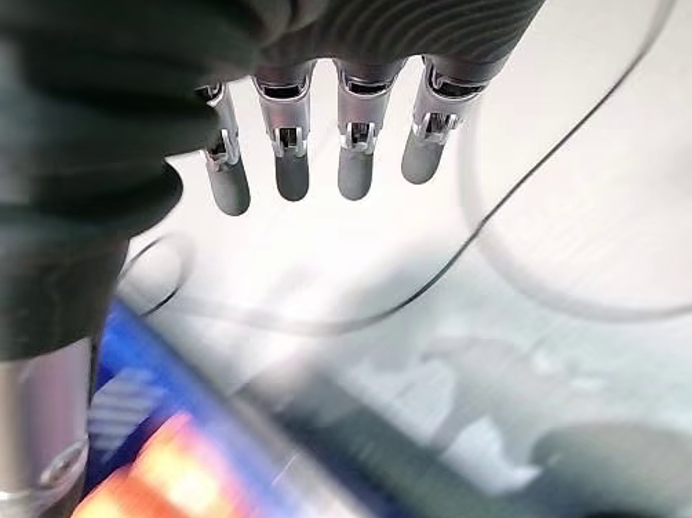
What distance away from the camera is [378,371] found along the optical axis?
0.540 meters

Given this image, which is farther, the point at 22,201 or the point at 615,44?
the point at 615,44

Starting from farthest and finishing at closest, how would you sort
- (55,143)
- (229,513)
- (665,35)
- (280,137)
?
1. (665,35)
2. (229,513)
3. (280,137)
4. (55,143)

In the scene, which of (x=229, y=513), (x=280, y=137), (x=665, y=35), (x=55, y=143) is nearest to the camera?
(x=55, y=143)

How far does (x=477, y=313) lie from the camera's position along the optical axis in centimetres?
52.0

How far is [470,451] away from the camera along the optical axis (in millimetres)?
468

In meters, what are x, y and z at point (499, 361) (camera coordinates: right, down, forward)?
(0.173, 0.116, 0.491)

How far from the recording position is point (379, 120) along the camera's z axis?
0.162 metres

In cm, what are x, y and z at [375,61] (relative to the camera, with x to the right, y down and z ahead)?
(0.6, -4.3, 9.9)

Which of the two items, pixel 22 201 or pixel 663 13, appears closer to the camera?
pixel 22 201

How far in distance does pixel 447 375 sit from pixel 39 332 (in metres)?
0.500

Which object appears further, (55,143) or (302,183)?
(302,183)

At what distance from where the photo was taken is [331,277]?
619 millimetres

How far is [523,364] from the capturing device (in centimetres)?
48.2

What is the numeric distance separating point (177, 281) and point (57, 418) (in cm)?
74.0

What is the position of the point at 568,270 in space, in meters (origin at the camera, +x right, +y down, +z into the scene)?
(0.246, 0.014, 0.498)

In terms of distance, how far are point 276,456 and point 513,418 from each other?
354mm

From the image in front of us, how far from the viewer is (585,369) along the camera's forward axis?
460 millimetres

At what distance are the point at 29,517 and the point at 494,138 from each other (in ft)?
2.032

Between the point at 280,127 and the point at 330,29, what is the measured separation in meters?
0.069

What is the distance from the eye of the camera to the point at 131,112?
4.5 cm

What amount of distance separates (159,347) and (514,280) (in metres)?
0.412

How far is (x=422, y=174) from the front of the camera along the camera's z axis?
186mm
